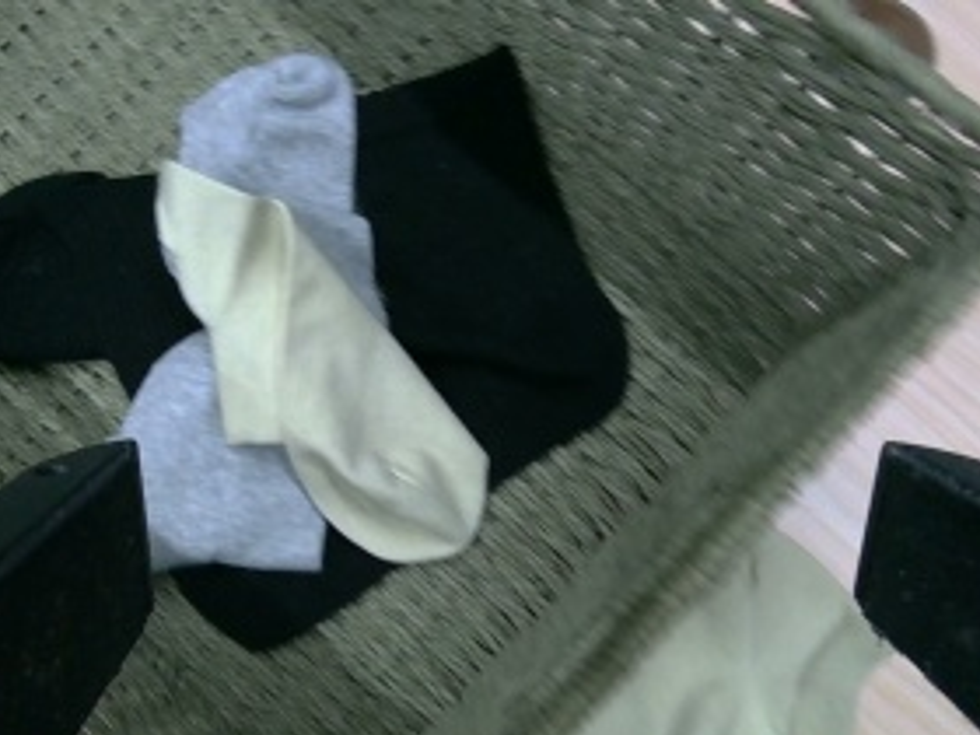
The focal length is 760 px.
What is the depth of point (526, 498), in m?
0.276
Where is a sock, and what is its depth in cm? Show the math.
Position in the image: (229, 509)
Endpoints: (147, 379), (252, 569)
Apparent span = √((252 - 147)² + (569 - 379)²) = 217 px
Real span ≈ 7.5 cm
Depth = focal length · real span / apparent span = 760 · 7.5 / 217 = 26.3 cm
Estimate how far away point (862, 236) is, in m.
0.217
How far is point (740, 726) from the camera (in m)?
0.267
